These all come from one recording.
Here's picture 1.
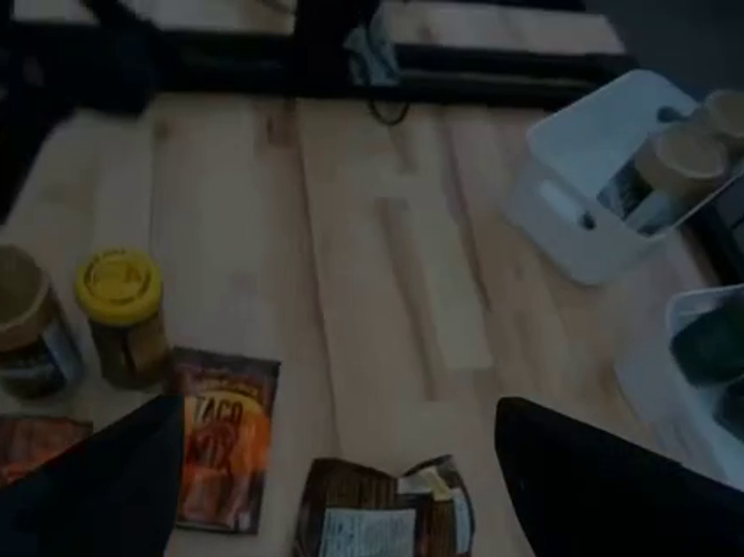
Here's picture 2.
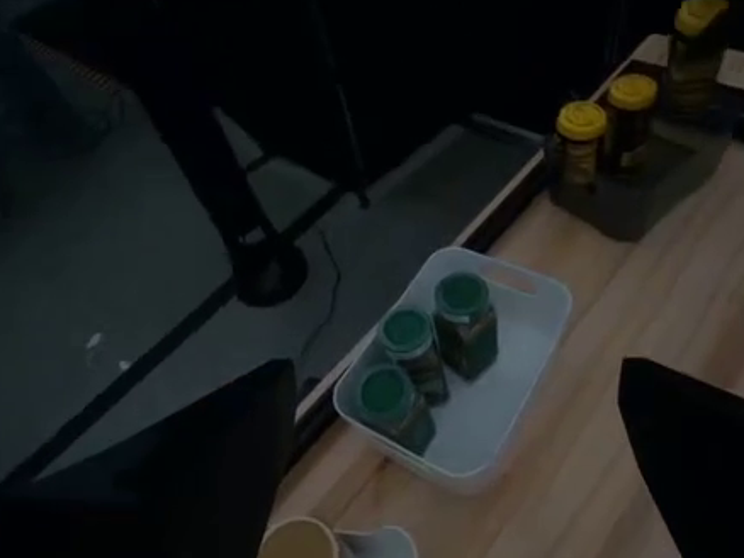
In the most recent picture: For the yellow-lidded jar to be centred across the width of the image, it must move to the left.
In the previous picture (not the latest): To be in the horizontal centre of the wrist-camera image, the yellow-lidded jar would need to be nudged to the right.
